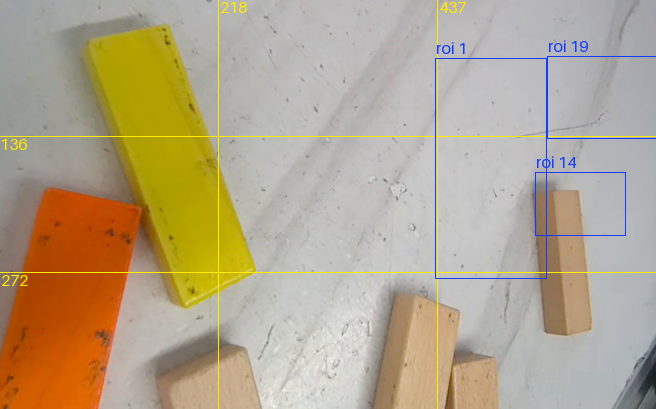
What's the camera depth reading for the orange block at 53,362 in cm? The range from the camera to the orange block at 53,362 is 16.4 cm.
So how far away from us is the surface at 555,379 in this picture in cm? From the viewpoint of this photo, the surface at 555,379 is 31.0 cm away.
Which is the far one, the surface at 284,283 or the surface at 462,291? In this photo, of the surface at 284,283 and the surface at 462,291, the more distant one is the surface at 462,291.
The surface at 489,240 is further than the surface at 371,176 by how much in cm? The difference in camera distance, the surface at 489,240 minus the surface at 371,176, is 4.0 cm.
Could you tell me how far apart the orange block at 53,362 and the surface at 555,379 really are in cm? The Euclidean distance from the orange block at 53,362 to the surface at 555,379 measures 26.0 cm.
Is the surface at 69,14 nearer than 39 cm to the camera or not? yep
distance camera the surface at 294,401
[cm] The surface at 294,401 lies at roughly 22.1 cm from the camera.
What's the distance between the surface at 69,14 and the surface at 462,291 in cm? A straight line from the surface at 69,14 to the surface at 462,291 would be 20.8 cm long.
